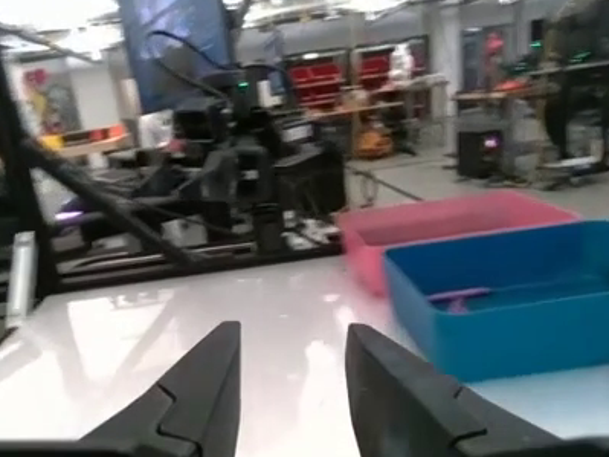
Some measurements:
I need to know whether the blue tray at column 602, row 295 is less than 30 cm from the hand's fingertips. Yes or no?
No
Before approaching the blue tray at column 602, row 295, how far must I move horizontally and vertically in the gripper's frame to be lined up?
Right by 30.0 cm / down by 12.2 cm
